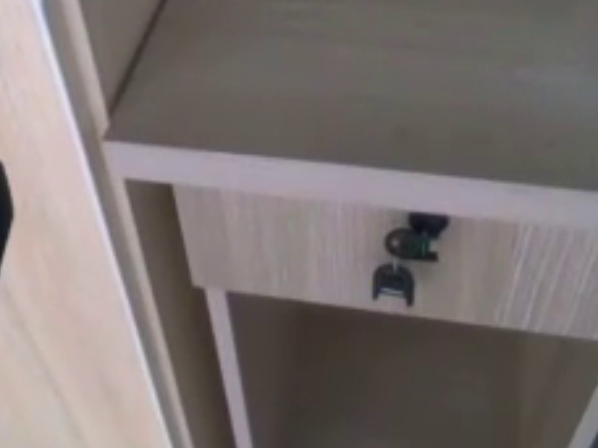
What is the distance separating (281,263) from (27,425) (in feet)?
1.150

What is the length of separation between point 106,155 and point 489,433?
2.087 feet

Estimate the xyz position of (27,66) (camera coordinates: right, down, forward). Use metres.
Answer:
(-0.133, -0.077, 0.417)

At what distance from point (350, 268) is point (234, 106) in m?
0.119

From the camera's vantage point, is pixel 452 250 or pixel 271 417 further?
pixel 271 417

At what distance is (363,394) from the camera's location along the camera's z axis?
976 millimetres

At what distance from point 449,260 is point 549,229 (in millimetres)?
58

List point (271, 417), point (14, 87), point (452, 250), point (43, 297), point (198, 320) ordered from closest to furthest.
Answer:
1. point (14, 87)
2. point (452, 250)
3. point (43, 297)
4. point (198, 320)
5. point (271, 417)

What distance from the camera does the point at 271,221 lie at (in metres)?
0.490

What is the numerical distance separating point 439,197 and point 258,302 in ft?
0.931

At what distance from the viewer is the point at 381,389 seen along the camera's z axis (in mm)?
977

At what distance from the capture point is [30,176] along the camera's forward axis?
0.480m

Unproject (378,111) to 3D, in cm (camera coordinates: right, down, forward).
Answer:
(4.3, -5.9, 46.0)

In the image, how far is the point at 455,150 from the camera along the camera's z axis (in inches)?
17.34

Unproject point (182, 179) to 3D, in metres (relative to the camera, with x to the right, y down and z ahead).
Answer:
(-0.062, -0.023, 0.458)

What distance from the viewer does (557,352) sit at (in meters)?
0.791

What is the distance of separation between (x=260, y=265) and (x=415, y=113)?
136mm

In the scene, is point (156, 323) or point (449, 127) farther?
point (156, 323)

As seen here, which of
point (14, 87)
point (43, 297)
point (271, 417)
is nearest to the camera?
point (14, 87)

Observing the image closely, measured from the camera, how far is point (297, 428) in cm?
95.0

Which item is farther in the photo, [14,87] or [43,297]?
[43,297]

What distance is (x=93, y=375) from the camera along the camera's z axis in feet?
2.135

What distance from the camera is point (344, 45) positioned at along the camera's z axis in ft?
1.620
